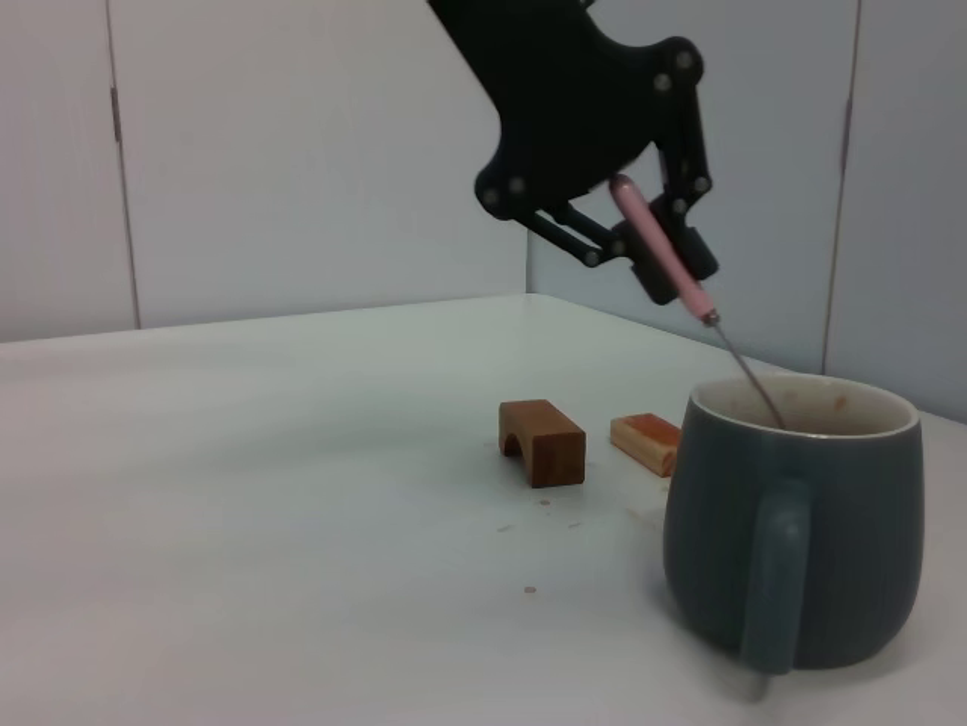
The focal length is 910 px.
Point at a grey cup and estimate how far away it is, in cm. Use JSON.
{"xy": [793, 528], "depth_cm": 29.0}
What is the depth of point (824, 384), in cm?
36.9
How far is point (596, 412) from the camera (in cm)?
61.2
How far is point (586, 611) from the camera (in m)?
0.364
